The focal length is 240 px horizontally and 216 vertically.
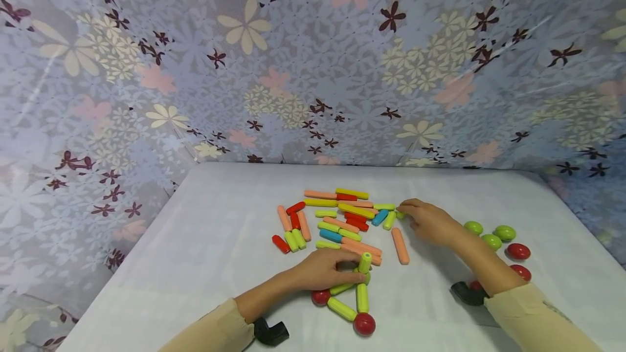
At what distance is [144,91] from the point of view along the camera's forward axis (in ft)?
1.825

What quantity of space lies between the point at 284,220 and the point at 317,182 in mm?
178

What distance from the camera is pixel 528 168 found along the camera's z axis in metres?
0.652

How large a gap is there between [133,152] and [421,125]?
0.647m

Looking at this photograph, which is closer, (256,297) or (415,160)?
(256,297)

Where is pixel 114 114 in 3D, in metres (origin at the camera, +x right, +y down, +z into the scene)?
(-0.387, -0.137, 0.476)

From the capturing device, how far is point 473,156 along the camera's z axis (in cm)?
59.6

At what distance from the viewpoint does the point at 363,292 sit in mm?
415

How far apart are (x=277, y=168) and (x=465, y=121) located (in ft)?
1.694

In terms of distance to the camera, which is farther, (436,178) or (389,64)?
(436,178)

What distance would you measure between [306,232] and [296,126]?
0.289m

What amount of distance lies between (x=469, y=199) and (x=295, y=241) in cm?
45.5

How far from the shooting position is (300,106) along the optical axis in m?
0.531

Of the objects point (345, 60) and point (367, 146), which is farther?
point (367, 146)

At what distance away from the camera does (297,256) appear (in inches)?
20.04

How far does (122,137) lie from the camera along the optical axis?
19.76 inches

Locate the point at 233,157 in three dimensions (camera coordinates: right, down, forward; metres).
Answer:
(-0.236, -0.064, 0.766)

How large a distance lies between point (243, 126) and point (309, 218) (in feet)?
1.038

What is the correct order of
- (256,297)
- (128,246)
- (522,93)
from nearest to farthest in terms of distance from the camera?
(256,297) → (522,93) → (128,246)

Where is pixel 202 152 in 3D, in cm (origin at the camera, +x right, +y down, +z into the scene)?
(-32.9, -8.2, 75.2)

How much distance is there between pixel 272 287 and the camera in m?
0.390

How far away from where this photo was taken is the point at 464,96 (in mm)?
461

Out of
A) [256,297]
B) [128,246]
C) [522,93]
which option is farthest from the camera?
[128,246]
